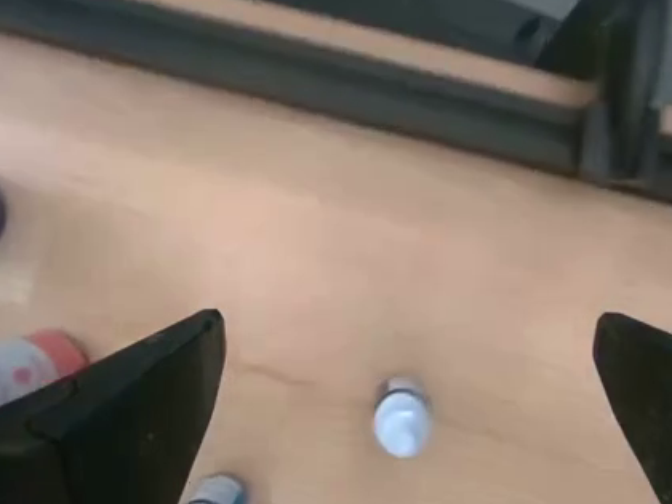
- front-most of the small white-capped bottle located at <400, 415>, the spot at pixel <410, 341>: The small white-capped bottle located at <400, 415>
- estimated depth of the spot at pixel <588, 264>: 19 centimeters
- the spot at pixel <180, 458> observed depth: 9 centimeters
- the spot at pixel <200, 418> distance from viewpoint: 10 centimeters
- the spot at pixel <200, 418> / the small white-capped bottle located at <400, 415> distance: 7 centimeters
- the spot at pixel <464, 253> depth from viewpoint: 19 centimeters
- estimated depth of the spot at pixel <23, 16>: 19 centimeters
